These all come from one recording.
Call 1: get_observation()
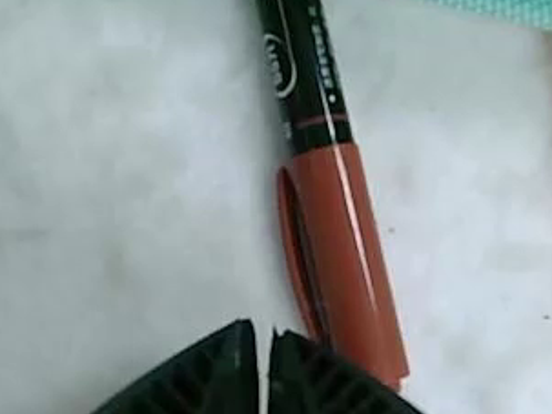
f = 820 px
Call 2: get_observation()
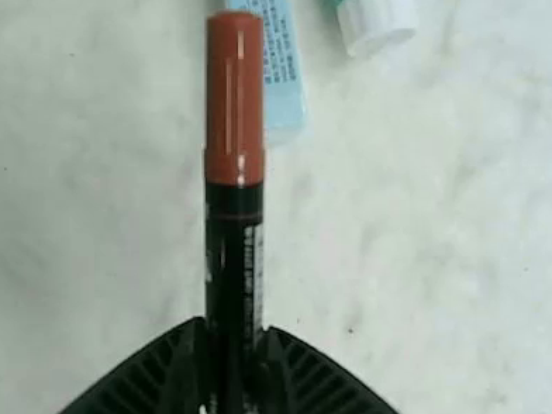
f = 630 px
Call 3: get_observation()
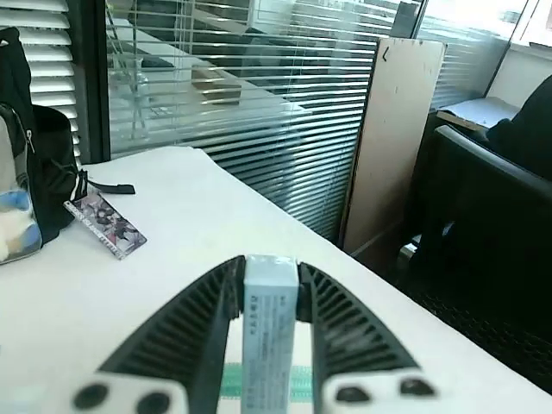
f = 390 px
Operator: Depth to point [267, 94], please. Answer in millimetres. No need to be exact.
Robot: 967
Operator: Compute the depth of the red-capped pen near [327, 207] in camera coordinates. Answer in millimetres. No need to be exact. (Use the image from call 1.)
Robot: 162
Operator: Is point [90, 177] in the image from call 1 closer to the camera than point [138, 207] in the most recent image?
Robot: Yes
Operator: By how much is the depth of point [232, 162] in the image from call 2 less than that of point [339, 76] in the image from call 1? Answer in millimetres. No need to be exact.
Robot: 55
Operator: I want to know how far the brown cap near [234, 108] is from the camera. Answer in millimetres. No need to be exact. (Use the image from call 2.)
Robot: 121
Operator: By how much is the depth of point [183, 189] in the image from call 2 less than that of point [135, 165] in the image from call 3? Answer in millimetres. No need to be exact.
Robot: 508
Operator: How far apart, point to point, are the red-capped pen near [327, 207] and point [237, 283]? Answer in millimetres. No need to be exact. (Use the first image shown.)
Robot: 25
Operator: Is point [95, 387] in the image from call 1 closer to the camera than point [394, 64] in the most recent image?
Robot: Yes
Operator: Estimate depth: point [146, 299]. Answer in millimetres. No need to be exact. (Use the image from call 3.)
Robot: 446
